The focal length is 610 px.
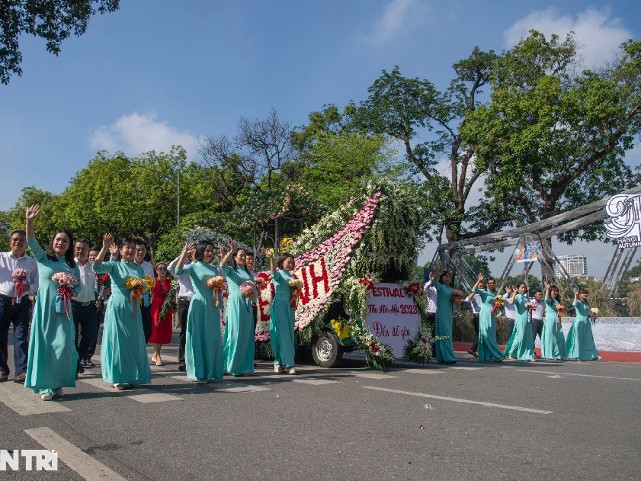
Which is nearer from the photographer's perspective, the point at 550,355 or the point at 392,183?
the point at 392,183

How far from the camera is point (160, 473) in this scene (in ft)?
12.6

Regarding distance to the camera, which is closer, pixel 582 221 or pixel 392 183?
pixel 392 183

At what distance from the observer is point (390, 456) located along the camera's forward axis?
4.31m

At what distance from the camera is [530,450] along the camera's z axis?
14.8 feet

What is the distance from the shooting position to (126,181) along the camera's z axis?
132 feet

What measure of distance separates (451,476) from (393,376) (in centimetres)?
538

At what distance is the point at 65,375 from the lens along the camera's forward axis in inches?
256

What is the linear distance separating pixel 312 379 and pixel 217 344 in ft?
4.65

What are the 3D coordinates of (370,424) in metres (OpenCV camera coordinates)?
(0.44, 1.62, 5.38)

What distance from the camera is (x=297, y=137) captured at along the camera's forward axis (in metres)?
39.8

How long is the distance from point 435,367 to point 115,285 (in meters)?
6.02

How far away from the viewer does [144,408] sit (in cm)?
595

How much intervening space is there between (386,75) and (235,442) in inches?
1187

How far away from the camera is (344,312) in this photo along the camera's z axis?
10.3 m

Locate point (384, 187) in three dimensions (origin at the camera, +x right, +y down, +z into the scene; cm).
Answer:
(110, -92, 1056)

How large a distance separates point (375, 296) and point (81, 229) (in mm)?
35139

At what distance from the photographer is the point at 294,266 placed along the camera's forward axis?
1057 cm

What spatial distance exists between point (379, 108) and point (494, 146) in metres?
7.33

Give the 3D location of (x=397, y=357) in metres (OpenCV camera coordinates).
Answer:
(1.32, 2.01, 10.54)

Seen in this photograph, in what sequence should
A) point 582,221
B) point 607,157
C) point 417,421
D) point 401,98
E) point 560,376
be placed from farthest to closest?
point 401,98, point 607,157, point 582,221, point 560,376, point 417,421

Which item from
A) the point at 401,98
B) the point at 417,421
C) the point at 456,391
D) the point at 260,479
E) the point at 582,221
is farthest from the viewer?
the point at 401,98

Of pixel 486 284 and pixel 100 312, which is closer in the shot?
pixel 100 312
